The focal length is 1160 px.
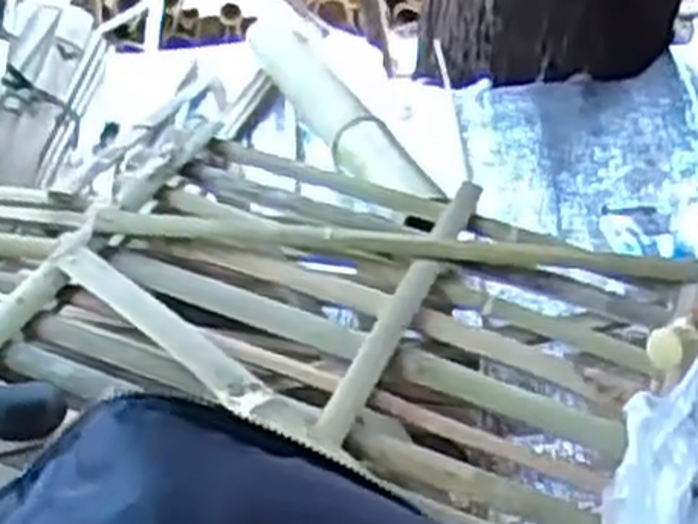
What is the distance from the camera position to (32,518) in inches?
17.48

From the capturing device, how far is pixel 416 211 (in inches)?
39.49

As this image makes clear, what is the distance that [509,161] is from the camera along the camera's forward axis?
1182mm

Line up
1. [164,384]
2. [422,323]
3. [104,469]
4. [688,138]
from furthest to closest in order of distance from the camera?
[688,138]
[422,323]
[164,384]
[104,469]

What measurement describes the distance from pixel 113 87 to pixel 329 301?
0.59 m

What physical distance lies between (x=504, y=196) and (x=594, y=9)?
384mm

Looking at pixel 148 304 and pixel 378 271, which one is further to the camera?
pixel 378 271

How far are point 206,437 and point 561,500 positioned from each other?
37.3 centimetres

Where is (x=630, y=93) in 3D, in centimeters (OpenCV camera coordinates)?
(30.5, -18.2, 127.6)

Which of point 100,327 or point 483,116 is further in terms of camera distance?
point 483,116

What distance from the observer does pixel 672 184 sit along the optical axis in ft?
3.73

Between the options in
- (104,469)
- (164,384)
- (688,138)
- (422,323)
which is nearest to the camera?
(104,469)

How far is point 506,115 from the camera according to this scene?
1.24 metres

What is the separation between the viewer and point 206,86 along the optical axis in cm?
139.6

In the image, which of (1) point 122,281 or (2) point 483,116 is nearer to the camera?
(1) point 122,281

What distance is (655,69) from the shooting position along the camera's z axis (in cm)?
132.0

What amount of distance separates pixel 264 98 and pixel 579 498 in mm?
674

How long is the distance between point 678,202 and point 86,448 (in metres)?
0.78

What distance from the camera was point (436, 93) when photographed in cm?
130.8

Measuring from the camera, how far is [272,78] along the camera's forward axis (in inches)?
51.44

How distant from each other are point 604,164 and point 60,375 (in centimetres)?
61.7

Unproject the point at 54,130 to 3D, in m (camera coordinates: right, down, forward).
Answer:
(-0.315, -0.140, 1.239)

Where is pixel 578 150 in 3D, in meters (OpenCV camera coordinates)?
(0.232, -0.113, 1.186)
